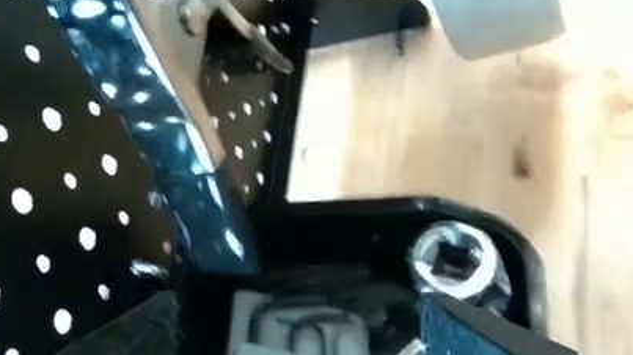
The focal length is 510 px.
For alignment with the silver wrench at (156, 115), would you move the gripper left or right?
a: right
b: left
b: left
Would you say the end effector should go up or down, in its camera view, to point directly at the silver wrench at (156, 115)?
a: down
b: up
b: up
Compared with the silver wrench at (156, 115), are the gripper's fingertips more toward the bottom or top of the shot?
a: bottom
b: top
a: bottom
